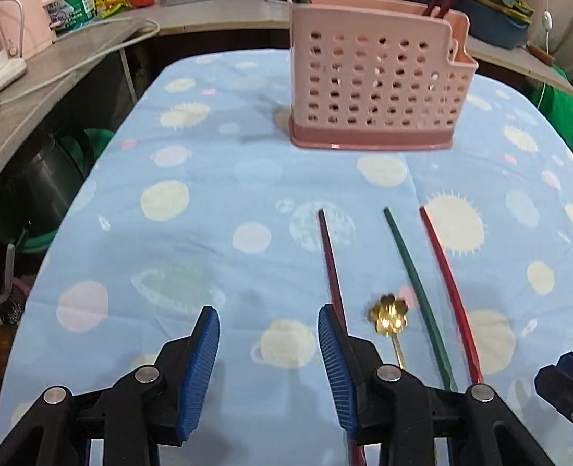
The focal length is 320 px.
Prompt: How far does the surface at (163, 150) sit from the surface at (290, 243)? In cm, please. Round it.
Response: Roughly 18 centimeters

Prompt: Depth reading at the surface at (290, 243)? In cm, please. Round it.
Response: Roughly 24 centimeters

Prompt: Please identify which of the surface at (85, 146) and the surface at (58, 141) is nearest the camera.
Response: The surface at (58, 141)

Prompt: With the surface at (409, 254) as zero, what's the depth of the surface at (348, 155)? In cm, please. Round it.
Response: Roughly 7 centimeters

Prompt: Estimate the distance from the camera to the surface at (163, 150). In cm, please. Round it.
Response: Roughly 32 centimeters

